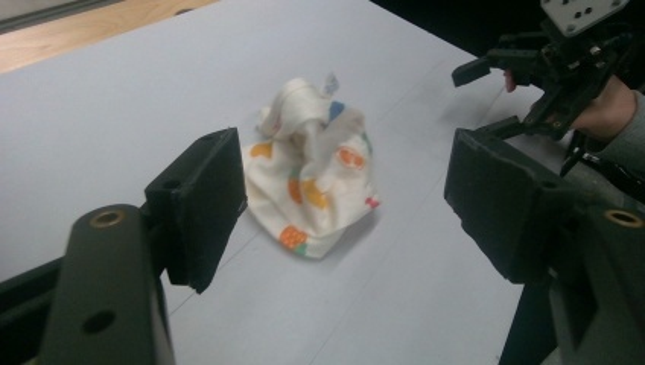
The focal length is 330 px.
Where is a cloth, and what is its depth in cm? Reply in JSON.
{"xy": [308, 168], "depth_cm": 25.5}
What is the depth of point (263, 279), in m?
0.24
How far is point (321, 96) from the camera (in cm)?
26.1
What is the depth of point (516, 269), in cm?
8.4
